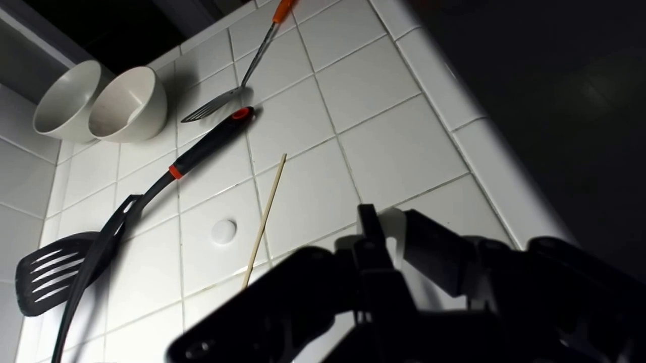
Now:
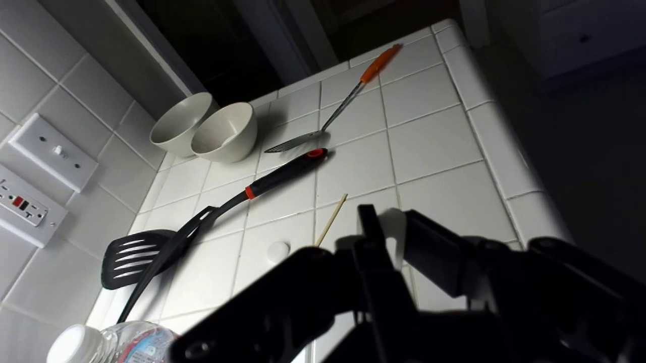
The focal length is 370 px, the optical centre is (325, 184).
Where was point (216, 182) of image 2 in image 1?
[132, 165]
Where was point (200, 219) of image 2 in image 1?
[123, 212]
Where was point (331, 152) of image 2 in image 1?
[258, 110]
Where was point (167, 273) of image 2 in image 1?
[101, 280]
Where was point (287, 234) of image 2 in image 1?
[230, 210]
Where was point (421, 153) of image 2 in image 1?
[356, 95]
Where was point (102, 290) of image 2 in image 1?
[24, 320]
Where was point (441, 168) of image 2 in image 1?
[381, 108]
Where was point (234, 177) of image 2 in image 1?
[152, 156]
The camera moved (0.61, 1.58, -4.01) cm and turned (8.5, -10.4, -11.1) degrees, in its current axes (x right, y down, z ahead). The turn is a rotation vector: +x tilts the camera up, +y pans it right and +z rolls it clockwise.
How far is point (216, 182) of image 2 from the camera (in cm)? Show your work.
Match in image 1: (132, 165)
Lens distortion: small
With the camera's turn undone = (132, 165) rotated by (-8.5, 10.4, 11.1) degrees = (212, 191)
Disparity in y = 191 − 182 = 9 px, too small to triangulate
Depth by eye ≈ 64.5 cm
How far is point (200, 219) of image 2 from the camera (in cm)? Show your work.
Match in image 1: (123, 212)
Lens distortion: small
With the camera's turn undone = (123, 212) rotated by (-8.5, 10.4, 11.1) degrees = (194, 233)
Disparity in y = 233 − 219 = 14 px
Pixels from centre = 233 − 184 = 49 px
Depth = (focal length × move down − pixels from centre × move ahead) ÷ disparity = (370 × 1.58 − 49 × (-4.01)) ÷ 14 = (584.6 − (-196.49)) ÷ 14 = 781.09 ÷ 14 = 55.8 cm
